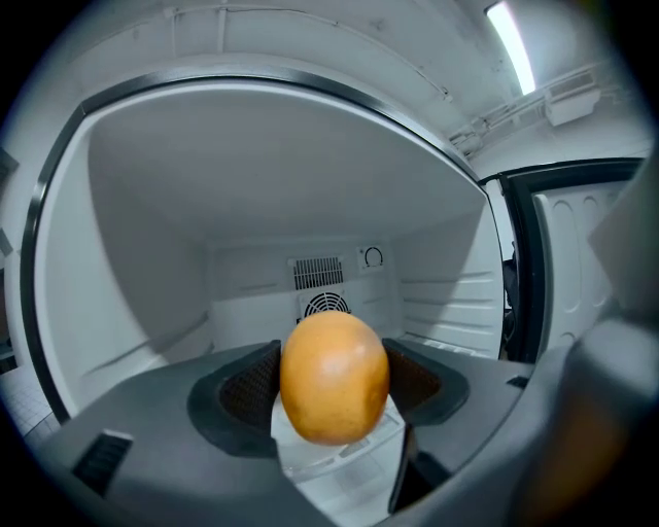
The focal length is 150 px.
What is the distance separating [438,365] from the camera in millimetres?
47

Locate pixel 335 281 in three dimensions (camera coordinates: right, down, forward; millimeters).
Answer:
(7, 31, 277)

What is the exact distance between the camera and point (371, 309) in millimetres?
300

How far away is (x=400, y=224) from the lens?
240 millimetres

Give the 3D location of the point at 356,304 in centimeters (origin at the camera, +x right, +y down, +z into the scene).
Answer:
(4.9, 7.6, 28.9)

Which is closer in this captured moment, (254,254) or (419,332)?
(254,254)

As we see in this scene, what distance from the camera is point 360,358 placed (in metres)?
0.07

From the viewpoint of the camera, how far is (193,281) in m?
0.14

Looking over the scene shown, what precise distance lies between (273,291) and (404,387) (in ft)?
0.70

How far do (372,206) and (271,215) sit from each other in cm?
10.9

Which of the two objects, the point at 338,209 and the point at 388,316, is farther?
the point at 388,316

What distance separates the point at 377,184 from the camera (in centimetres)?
12.0

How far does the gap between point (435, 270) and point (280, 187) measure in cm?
27.1

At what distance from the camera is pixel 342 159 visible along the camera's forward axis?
86 mm

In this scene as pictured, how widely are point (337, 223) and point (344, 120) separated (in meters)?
0.15

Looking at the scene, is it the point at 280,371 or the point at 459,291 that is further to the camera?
the point at 459,291

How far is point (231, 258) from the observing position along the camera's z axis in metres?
0.21
